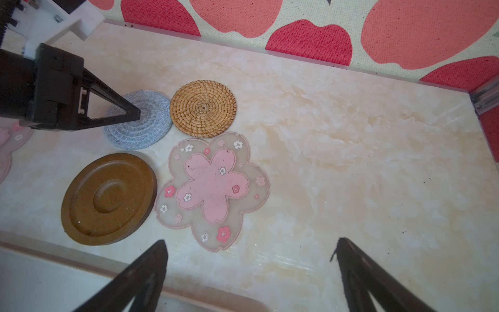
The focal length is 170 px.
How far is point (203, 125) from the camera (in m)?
0.279
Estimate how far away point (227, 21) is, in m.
0.362
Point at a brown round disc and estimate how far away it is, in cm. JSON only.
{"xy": [108, 202], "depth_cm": 23.0}
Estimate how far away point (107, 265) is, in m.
0.204
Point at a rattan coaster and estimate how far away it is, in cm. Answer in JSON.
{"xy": [203, 102], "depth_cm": 29.8}
